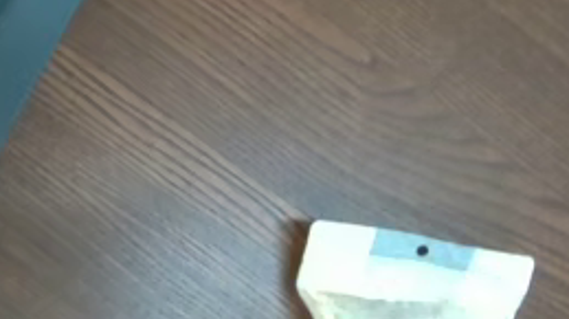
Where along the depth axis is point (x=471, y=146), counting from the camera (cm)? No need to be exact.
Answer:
Approximately 52 centimeters
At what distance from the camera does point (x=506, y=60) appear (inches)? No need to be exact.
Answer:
Approximately 21 inches
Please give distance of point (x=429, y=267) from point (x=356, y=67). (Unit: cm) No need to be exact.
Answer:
Approximately 14 centimeters
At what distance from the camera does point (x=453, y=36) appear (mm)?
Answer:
Approximately 530 millimeters
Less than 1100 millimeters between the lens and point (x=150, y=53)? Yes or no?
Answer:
Yes
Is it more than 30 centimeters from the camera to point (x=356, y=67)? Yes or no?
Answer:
Yes
